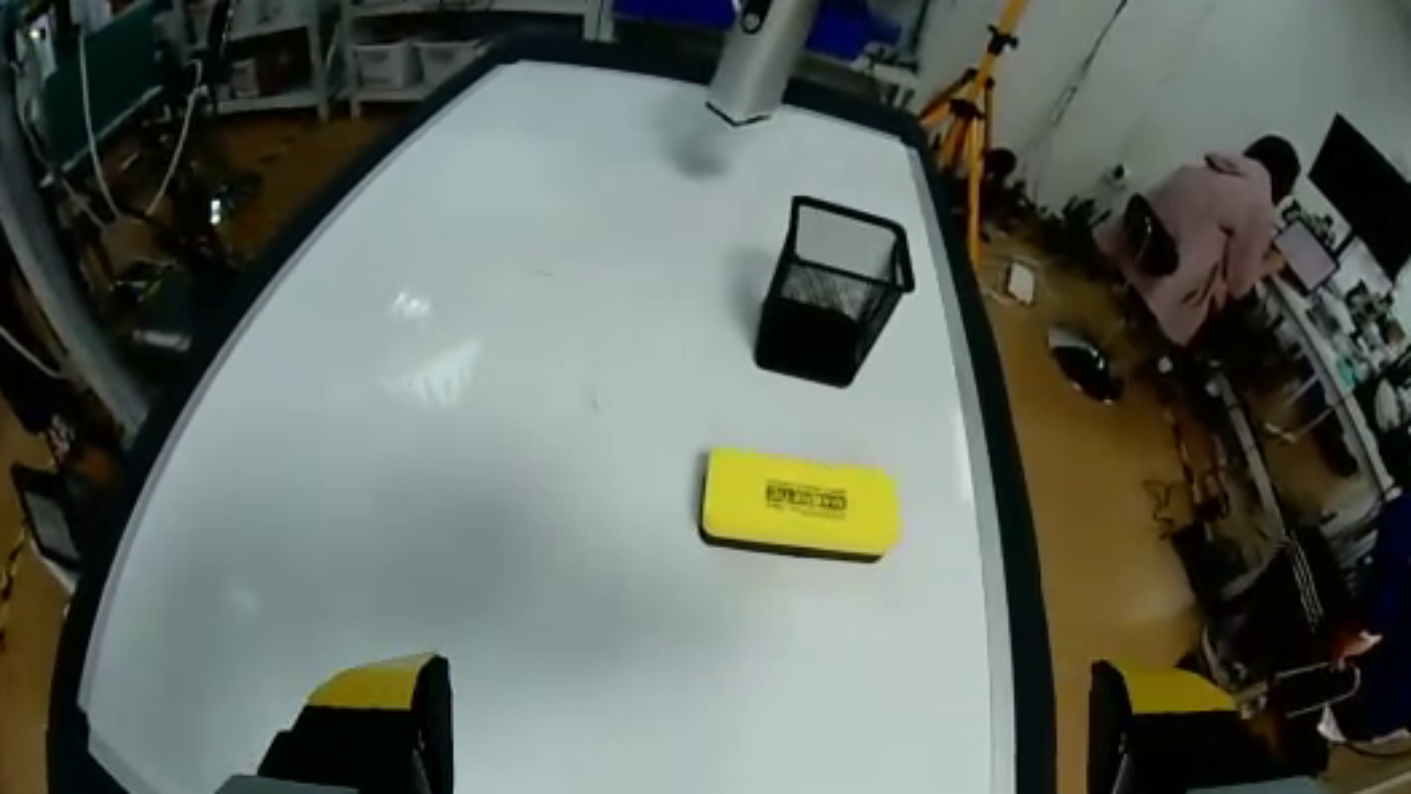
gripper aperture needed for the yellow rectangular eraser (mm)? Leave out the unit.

51

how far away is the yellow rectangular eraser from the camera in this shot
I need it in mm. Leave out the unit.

298

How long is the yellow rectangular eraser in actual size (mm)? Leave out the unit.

107

